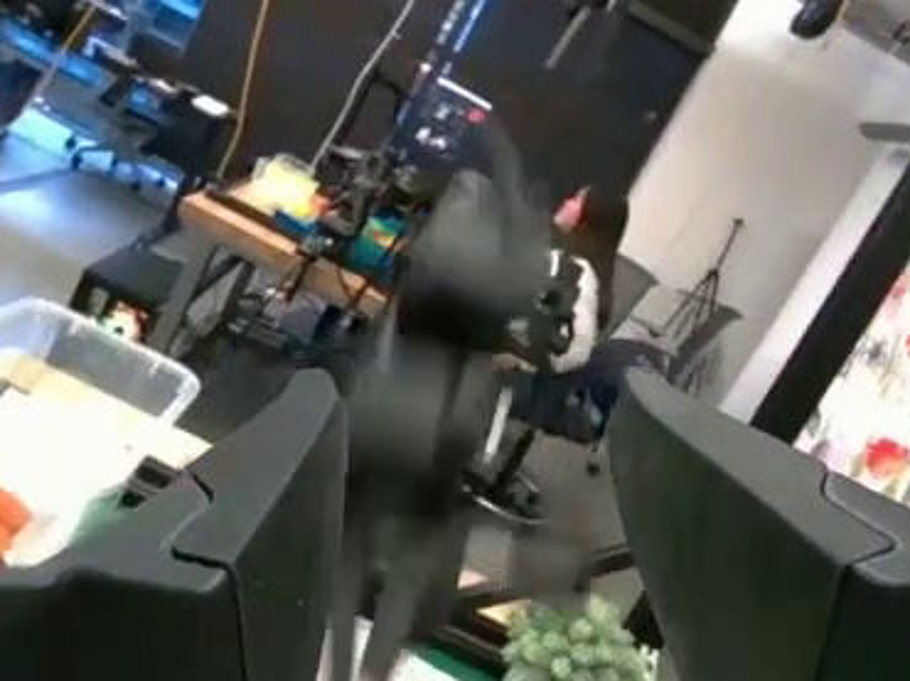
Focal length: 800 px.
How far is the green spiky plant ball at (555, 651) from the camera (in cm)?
83.5
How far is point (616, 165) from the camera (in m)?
4.479
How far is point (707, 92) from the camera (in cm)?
438.0
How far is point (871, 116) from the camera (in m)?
4.275
